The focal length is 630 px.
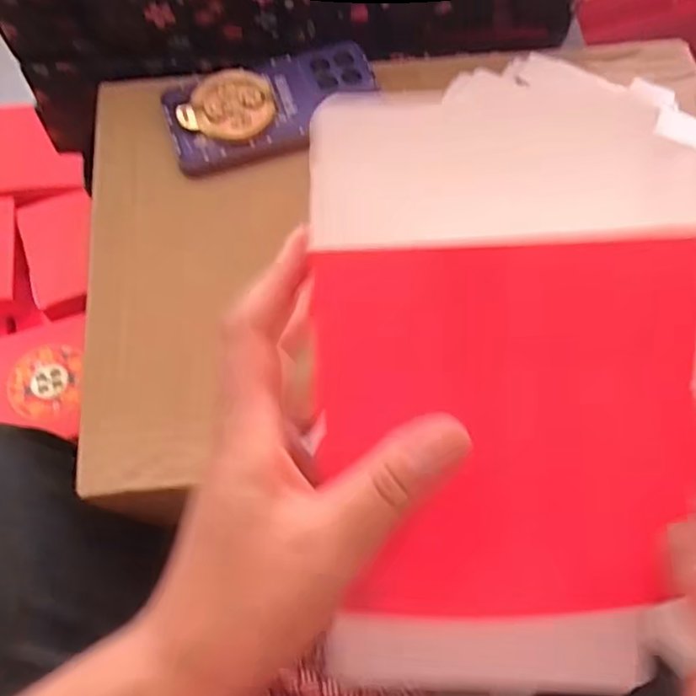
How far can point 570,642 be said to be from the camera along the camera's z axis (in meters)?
0.27

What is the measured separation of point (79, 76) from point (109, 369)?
24.7 cm

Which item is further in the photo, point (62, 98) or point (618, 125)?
point (62, 98)

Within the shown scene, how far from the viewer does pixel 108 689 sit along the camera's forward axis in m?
0.19

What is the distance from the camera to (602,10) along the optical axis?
83.3cm

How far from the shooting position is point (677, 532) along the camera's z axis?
21.0 centimetres

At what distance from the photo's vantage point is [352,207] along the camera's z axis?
1.381 feet

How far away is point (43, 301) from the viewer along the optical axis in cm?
67.8

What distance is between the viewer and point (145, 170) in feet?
1.45

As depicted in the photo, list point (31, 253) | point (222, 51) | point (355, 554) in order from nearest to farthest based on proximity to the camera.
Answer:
point (355, 554) → point (222, 51) → point (31, 253)

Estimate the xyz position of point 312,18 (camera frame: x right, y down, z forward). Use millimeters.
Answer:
(-27, -247, 476)

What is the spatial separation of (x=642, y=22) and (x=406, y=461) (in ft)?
3.02

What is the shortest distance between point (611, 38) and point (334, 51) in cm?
57.2

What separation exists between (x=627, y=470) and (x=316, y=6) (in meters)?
0.41

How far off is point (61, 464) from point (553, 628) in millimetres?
282

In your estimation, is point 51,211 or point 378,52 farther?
point 51,211

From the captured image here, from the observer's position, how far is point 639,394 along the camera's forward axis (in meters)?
0.21

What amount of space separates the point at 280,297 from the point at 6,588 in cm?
24.6

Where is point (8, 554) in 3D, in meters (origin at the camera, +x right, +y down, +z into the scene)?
(-0.181, 0.110, 0.338)

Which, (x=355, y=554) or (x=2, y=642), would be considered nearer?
(x=355, y=554)

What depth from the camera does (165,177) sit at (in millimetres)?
440

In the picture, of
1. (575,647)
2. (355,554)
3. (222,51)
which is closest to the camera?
(355,554)

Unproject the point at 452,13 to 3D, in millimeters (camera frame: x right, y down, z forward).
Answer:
(81, -257, 489)
